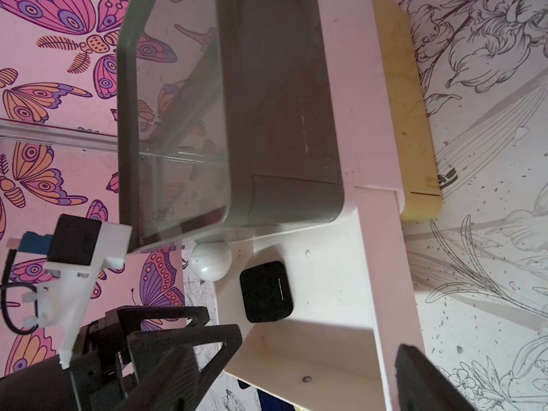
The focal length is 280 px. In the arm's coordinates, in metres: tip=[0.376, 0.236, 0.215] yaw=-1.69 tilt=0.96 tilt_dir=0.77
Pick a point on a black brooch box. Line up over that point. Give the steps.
Black brooch box: pixel (266, 292)
Spot straight below the gripper: (480, 285)
Offset right in the image ≈ -0.159 m
Offset up in the image ≈ -0.017 m
Image right, in the arm's axes = (cos(yaw), sin(yaw)) = (cos(-1.69), sin(-1.69)) = (-0.119, -0.993)
Image up, in the arm's axes = (-sin(yaw), cos(yaw)) = (0.993, -0.119)
Move = offset right × image right + offset up × image up = -0.159 × (-0.119, -0.993) + (-0.017) × (0.993, -0.119) = (0.002, 0.160) m
New position = tip + move = (0.376, 0.236) + (0.002, 0.160) = (0.378, 0.396) m
Distance to move = √(0.002² + 0.160²) = 0.160 m
Lined up to begin with (within 0.02 m)? 0.160 ≥ 0.02, so no
